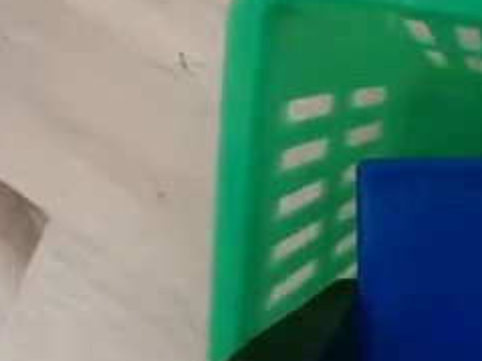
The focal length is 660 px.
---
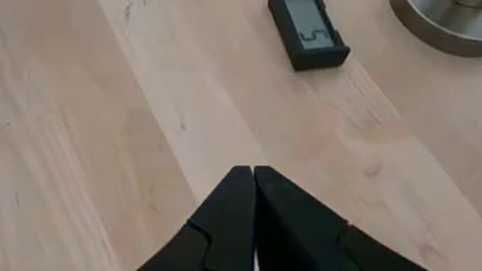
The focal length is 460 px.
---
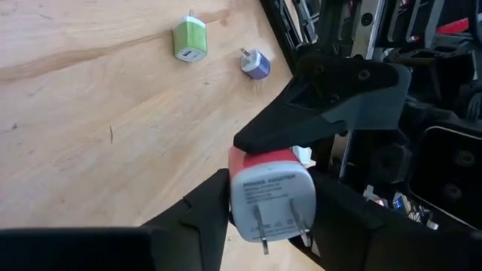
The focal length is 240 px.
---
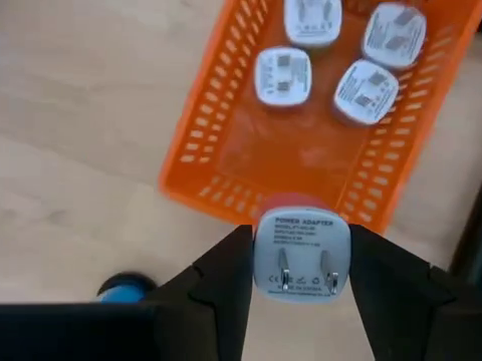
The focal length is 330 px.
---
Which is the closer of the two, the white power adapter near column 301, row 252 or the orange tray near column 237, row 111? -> white power adapter
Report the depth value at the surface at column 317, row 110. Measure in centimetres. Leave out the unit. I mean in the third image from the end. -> 28.6
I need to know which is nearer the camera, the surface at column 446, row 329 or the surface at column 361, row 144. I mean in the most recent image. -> surface at column 446, row 329
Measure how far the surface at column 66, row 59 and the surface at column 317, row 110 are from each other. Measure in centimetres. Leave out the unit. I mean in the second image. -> 15.6
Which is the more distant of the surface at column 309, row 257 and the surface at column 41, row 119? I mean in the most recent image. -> surface at column 41, row 119
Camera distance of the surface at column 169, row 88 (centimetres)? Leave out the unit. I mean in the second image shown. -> 27.3
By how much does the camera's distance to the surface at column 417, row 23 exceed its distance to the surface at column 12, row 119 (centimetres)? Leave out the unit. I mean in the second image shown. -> 8.4
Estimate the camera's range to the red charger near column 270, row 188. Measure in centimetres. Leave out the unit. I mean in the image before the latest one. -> 8.5
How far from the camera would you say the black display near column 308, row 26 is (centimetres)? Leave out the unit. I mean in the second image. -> 30.3
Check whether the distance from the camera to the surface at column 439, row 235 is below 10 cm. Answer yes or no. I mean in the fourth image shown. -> No
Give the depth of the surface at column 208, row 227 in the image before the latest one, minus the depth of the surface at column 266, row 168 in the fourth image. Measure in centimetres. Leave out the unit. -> -15.2
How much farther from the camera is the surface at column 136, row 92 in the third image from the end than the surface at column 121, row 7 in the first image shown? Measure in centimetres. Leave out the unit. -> 11.0
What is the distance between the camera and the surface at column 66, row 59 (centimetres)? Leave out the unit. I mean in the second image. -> 26.9
